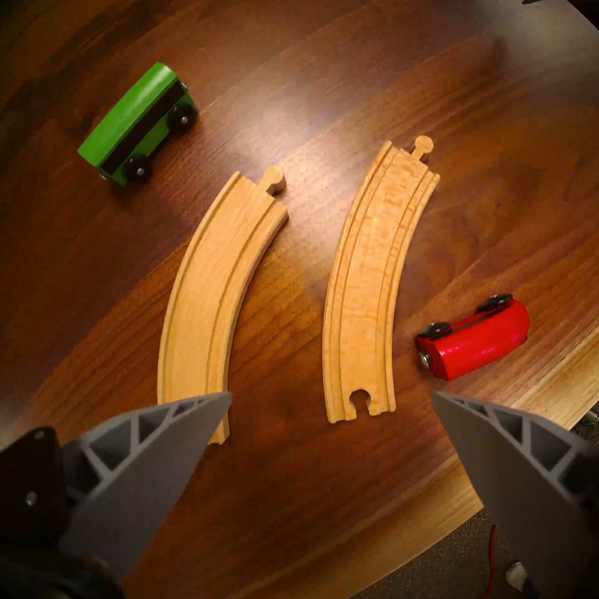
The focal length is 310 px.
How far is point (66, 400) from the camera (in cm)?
18.1
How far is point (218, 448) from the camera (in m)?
0.184
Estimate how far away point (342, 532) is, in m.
0.184
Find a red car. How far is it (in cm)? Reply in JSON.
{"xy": [474, 345], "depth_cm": 15.0}
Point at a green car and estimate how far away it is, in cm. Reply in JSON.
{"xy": [137, 124], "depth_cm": 15.3}
